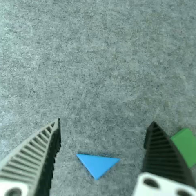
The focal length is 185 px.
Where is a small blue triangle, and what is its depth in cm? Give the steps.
Pixel: (96, 164)
Edges: (95, 179), (98, 156)
Apparent span = sqrt((98 - 95)^2 + (179 - 156)^2) = 23 px
Physical span: about 2.1 cm
Depth = focal length * physical span / apparent span = 185 * 2.1 / 23 = 16.9 cm
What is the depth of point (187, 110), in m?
0.195
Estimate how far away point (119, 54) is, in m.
0.193
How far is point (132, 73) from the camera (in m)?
0.195
